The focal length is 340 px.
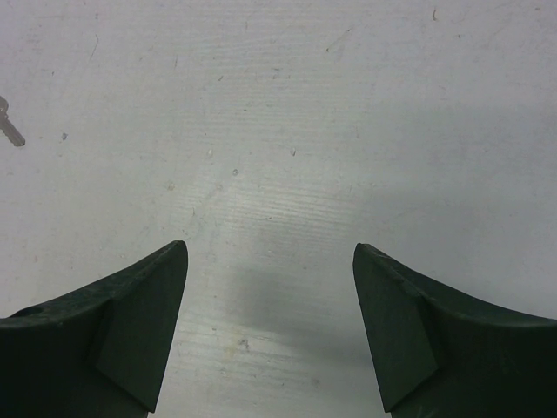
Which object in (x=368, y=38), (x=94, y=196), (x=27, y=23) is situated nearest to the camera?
(x=368, y=38)

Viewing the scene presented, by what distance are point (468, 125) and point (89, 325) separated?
0.202 m

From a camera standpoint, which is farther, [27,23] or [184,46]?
[27,23]

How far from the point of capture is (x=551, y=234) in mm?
175

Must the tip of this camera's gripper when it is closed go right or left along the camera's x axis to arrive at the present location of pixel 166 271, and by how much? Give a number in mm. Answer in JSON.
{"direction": "left", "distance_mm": 36}

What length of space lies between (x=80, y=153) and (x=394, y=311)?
0.759ft

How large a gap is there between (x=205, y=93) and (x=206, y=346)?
0.522ft

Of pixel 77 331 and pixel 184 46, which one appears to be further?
pixel 184 46

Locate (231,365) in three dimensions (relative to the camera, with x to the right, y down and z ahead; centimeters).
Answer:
(-2.6, 9.1, 19.7)

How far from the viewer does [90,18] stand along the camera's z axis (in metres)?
0.254

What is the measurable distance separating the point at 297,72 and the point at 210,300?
0.493 ft

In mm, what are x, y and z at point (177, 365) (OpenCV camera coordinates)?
(-60, 94, 204)

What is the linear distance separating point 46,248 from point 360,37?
25.0 centimetres

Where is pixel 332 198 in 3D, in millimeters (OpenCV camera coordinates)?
(32, -6, 200)

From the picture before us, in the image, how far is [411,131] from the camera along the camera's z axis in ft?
0.644

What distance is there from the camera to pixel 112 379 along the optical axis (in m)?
0.081

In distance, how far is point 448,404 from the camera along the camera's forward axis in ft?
0.244

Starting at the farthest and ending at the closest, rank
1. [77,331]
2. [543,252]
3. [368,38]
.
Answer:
[368,38] > [543,252] > [77,331]

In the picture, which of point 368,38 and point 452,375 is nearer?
point 452,375

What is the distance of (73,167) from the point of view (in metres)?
0.238

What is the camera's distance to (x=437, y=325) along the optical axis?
2.96 inches

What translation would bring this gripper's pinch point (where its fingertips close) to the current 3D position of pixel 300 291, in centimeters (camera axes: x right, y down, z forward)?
(1.7, 2.9, 4.6)

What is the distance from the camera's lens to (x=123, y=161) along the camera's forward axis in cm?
23.1

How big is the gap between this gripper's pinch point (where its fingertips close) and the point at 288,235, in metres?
0.053

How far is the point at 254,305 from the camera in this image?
200 mm

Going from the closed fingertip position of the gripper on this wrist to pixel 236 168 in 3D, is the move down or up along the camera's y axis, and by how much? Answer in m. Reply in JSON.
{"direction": "up", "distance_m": 0.043}
